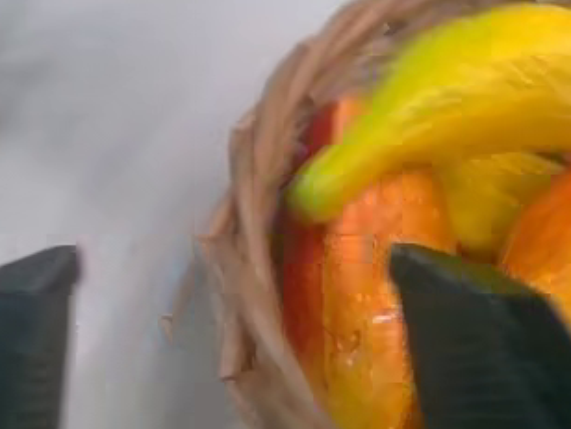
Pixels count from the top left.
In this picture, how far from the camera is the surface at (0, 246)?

27.0 cm

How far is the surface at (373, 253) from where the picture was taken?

16.2 cm

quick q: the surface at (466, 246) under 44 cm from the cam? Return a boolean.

True

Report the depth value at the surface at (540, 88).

16.2 cm

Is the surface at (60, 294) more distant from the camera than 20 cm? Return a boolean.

False

